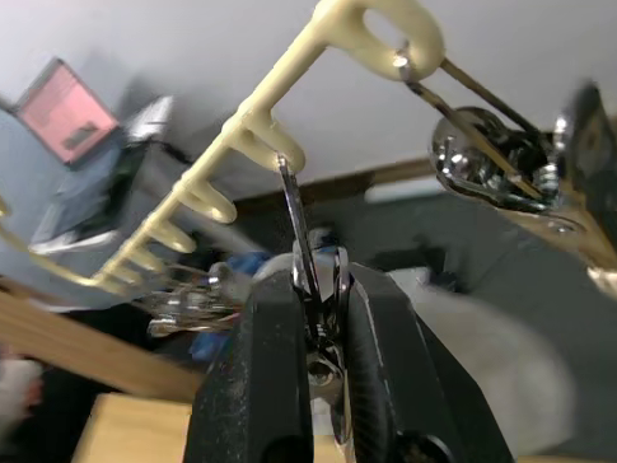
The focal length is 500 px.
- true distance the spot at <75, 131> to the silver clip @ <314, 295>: 1371 mm
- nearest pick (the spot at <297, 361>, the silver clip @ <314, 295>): The spot at <297, 361>
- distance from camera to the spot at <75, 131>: 1283 mm
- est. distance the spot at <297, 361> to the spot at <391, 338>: 15 mm
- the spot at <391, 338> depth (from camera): 73 mm
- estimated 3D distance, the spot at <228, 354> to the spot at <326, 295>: 30 mm
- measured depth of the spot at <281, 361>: 67 mm
